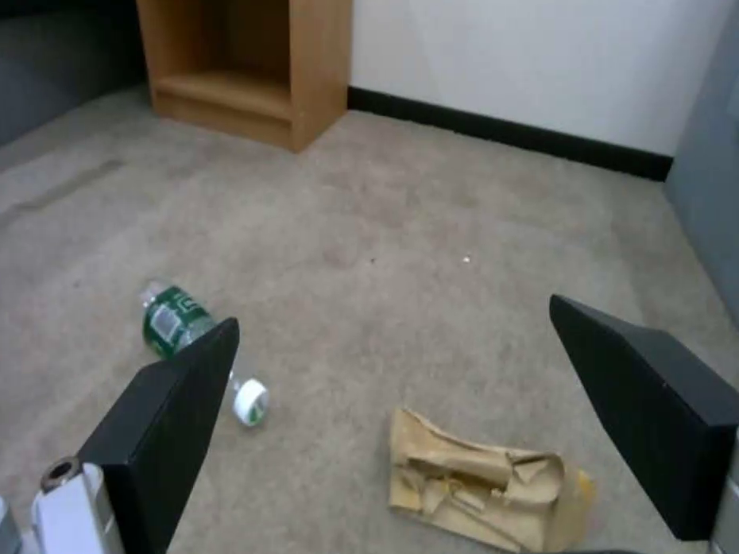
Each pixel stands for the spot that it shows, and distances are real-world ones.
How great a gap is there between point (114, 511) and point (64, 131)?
3.402 ft

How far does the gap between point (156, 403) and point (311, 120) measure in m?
0.890

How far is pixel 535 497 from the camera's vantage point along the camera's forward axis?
1.046 ft

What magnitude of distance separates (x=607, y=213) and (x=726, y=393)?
0.856 m

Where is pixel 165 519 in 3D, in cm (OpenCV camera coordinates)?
(-4.5, 4.0, 8.6)

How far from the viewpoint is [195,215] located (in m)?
0.663

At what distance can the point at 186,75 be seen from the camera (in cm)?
98.5

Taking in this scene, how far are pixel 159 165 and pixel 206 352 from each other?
797mm

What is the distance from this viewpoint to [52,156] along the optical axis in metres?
0.766

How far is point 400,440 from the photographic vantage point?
1.146 feet

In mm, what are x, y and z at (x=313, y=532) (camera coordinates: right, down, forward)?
(-48, 162, 332)

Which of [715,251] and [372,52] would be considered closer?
[715,251]

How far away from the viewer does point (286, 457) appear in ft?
1.234

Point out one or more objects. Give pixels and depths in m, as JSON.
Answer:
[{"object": "small green-labelled bottle", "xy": [177, 320], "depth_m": 0.398}, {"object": "crumpled tan paper wrapper", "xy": [485, 476], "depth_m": 0.328}]

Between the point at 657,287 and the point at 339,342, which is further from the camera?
the point at 657,287

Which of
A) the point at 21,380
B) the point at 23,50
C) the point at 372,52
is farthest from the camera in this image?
the point at 372,52

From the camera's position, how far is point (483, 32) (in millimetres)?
961

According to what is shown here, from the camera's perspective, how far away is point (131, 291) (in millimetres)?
519
